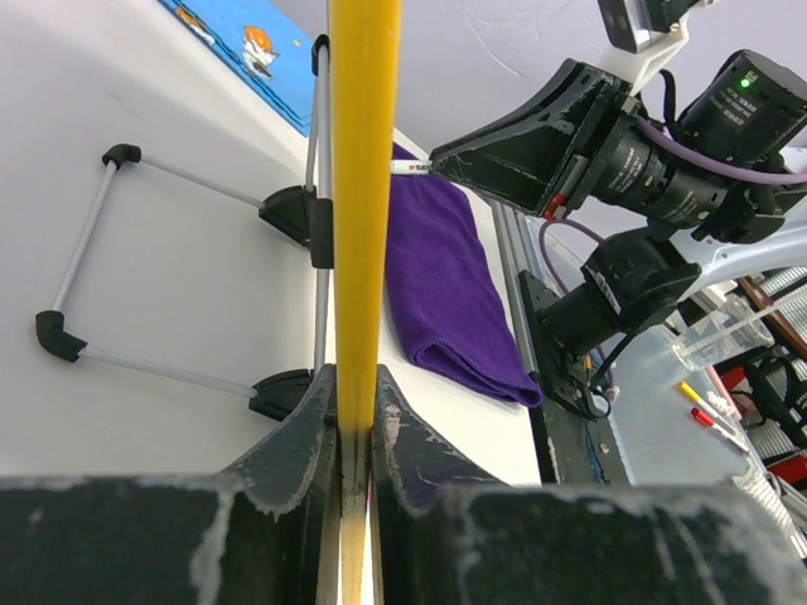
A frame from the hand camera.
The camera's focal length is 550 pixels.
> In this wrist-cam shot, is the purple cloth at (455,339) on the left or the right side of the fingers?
right
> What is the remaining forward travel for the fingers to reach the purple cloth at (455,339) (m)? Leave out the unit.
0.165
